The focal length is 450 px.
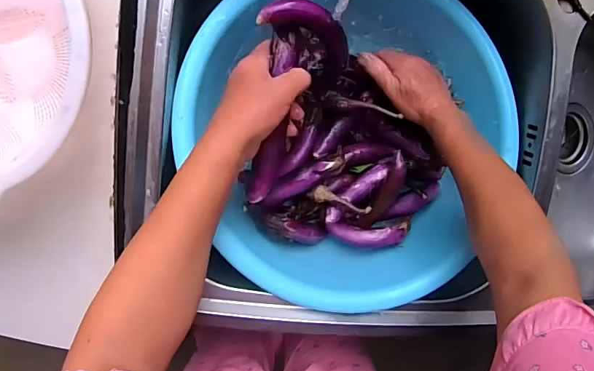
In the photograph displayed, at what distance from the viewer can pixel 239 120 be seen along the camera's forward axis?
0.350 m

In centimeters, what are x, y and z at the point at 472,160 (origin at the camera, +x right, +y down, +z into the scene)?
(16.1, -2.1, 38.9)

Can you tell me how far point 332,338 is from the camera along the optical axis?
611 mm

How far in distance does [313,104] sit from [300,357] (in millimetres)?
349

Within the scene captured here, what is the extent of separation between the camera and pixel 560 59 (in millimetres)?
402

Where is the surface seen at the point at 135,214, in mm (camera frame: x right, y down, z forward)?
(-145, 28, 388)

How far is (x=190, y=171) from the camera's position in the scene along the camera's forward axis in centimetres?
33.1

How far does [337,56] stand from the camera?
0.417m

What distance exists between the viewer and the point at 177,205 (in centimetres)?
31.4

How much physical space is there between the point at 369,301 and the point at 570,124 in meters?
0.464

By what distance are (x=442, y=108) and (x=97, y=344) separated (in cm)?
37.5

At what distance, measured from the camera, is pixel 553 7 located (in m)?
0.388

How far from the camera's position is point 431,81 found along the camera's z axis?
1.512 ft

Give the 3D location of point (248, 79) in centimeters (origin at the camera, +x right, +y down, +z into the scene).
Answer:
(-3.9, -8.9, 36.8)

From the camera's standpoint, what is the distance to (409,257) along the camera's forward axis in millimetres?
496
